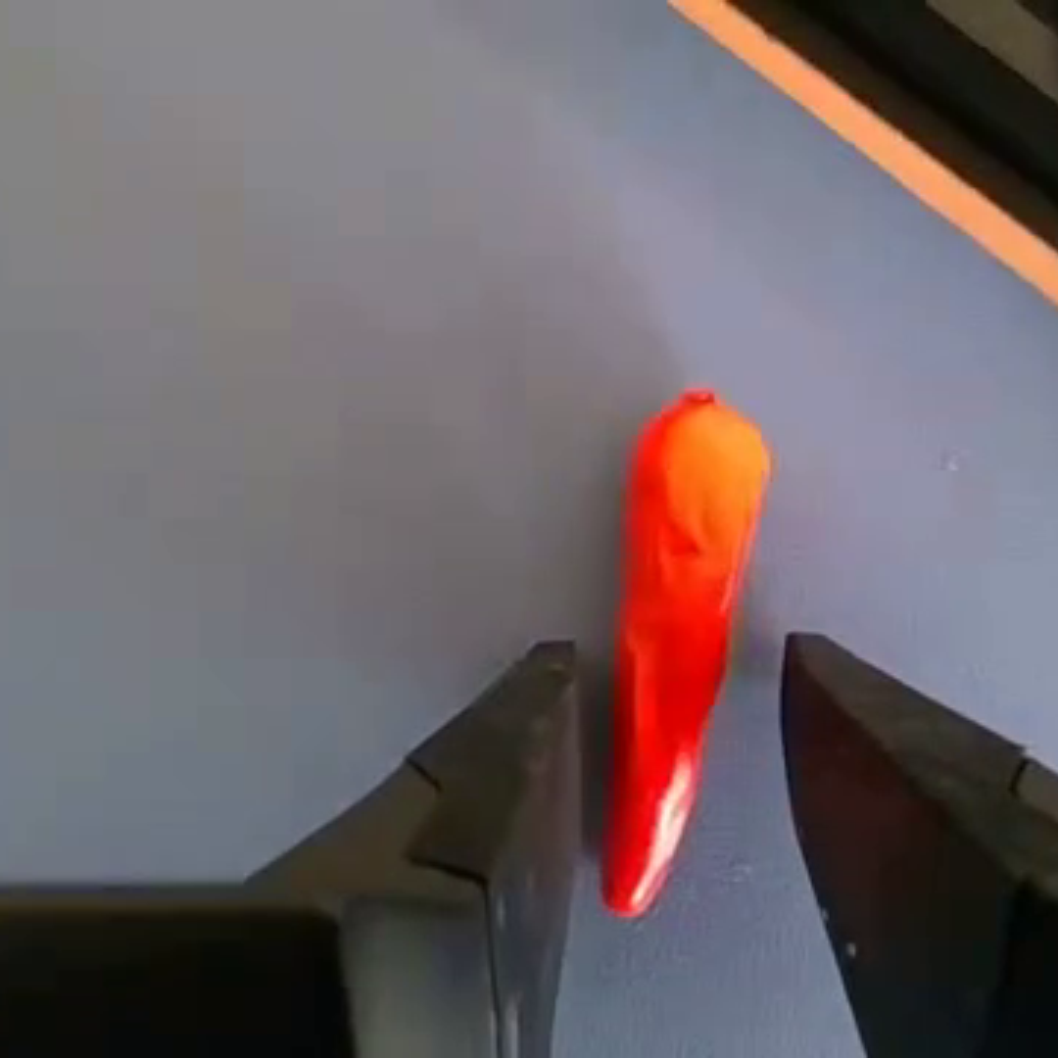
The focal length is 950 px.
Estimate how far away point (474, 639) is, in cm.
11.2
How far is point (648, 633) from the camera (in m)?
0.104
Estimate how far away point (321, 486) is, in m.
0.112
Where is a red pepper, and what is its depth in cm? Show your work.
Pixel: (700, 459)
Edge pixels: (607, 902), (714, 402)
Size in pixels = √((714 - 607)² + (902 - 402)²) = 511 px
Physical size ≈ 5.7 cm
Distance from the camera = focal length × physical size / size in pixels = 950 × 5.7 / 511 = 10.6 cm
